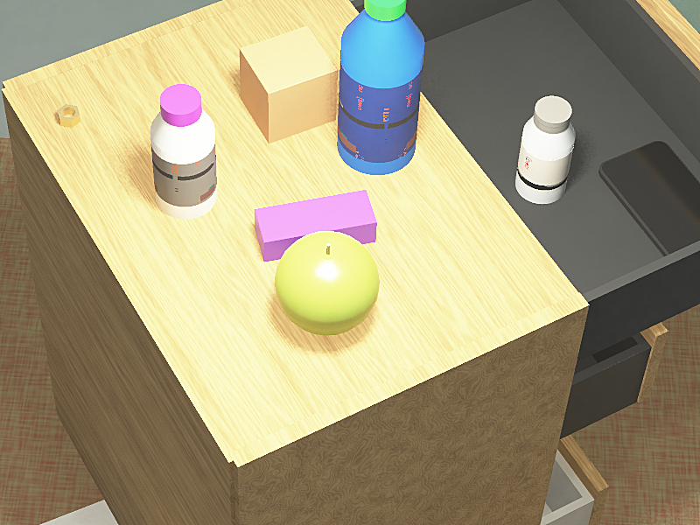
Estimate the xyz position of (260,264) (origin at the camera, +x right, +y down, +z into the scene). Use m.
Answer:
(-0.067, 0.002, 1.397)

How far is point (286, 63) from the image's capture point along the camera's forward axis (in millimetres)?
1442

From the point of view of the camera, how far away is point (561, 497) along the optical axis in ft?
5.81

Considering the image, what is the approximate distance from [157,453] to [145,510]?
0.523 feet

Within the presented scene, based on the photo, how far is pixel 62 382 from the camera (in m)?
1.77

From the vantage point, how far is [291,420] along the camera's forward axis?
1.31m

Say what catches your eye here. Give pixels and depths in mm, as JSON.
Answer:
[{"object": "block", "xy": [288, 84], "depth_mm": 1429}, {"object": "phone", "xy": [657, 194], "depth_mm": 1586}]

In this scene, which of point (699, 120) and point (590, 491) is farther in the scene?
point (590, 491)

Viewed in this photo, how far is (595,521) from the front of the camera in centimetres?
175.5

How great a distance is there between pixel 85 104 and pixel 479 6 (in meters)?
0.40

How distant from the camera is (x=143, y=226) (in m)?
1.42

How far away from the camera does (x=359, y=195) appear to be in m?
1.41

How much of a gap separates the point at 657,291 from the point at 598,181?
161 mm

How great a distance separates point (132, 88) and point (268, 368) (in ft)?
0.95

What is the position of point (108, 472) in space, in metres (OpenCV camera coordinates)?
(-0.224, 0.195, 1.739)

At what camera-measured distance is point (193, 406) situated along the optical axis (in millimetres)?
1321

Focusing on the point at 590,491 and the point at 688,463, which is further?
the point at 688,463

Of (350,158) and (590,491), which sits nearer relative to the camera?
(350,158)
